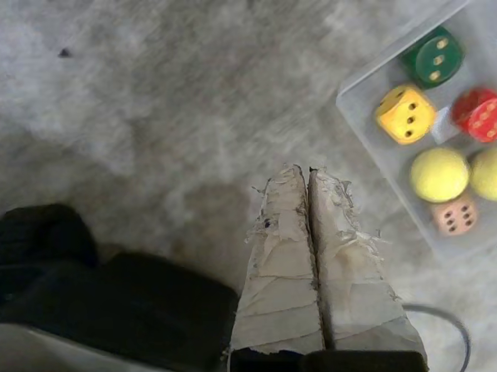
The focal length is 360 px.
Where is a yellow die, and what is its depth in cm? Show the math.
Location: (405, 113)
Edges: (386, 94), (424, 135)
Span in pixels = sqrt((424 - 386)**2 + (135 - 94)**2) = 56 px
Actual span ~ 6.3 cm
Depth = focal length * actual span / span in pixels = 360 * 6.3 / 56 = 40.5 cm
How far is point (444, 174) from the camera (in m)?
0.407
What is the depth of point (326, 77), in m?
0.413
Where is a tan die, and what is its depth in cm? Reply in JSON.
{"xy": [453, 216], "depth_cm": 43.8}
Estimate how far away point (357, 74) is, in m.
0.389
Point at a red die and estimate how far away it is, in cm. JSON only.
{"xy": [484, 114], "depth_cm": 38.5}
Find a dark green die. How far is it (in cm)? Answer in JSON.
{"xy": [432, 57], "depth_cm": 35.5}
